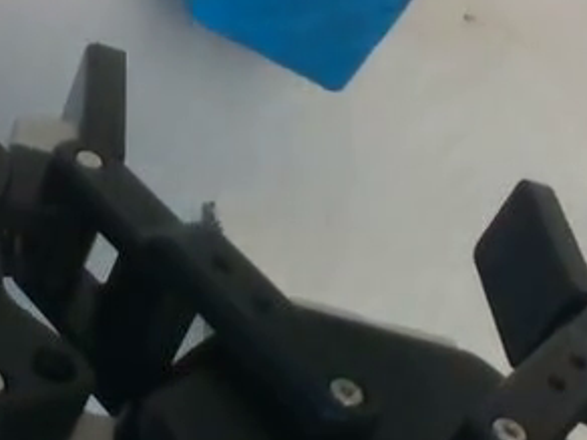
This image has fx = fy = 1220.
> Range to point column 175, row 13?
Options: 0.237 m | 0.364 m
0.364 m
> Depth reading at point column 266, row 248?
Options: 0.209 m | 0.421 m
0.421 m
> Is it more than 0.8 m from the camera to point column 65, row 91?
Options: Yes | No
No
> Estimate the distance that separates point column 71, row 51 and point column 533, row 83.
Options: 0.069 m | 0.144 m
0.144 m
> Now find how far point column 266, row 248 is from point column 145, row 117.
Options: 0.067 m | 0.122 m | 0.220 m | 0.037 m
0.067 m
